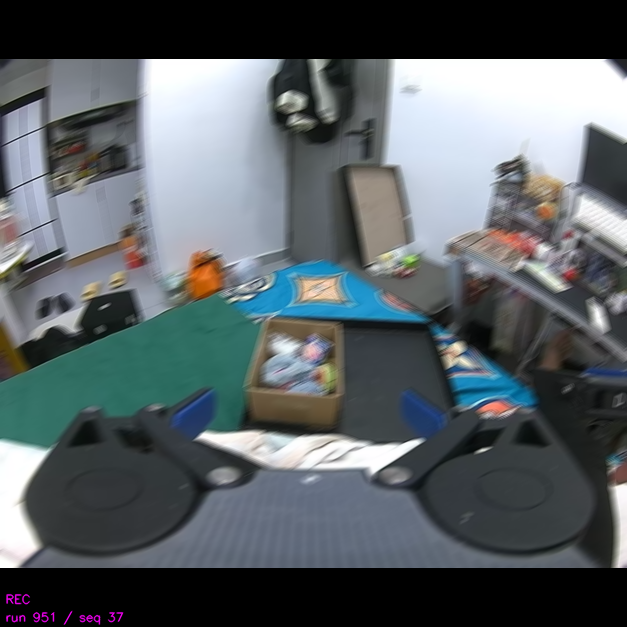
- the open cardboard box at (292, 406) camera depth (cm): 45
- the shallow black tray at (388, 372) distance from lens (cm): 61
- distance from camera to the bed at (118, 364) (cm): 60
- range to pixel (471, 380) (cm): 59
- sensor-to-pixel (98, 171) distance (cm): 195
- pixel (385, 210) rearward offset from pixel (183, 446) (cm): 110
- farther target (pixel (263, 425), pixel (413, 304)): pixel (413, 304)
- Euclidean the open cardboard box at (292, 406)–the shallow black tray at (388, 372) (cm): 26
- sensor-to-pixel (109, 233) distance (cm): 213
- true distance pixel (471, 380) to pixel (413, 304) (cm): 36
